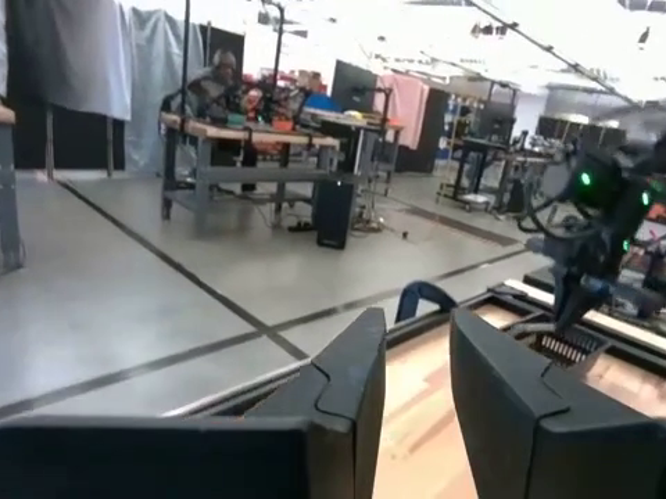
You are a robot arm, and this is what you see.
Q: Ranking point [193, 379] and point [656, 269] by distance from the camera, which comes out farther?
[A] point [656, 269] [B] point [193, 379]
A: [B] point [193, 379]
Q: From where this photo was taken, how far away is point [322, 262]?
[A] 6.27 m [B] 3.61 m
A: [B] 3.61 m
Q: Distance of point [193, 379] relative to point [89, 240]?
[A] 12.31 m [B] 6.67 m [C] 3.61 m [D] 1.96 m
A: [D] 1.96 m
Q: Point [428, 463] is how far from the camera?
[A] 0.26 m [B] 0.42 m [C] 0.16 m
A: [B] 0.42 m
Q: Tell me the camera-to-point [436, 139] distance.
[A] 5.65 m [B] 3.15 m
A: [A] 5.65 m
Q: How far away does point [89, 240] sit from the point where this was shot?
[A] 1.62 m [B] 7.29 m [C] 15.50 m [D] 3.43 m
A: [D] 3.43 m
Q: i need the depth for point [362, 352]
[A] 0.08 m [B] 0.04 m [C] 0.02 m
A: [A] 0.08 m
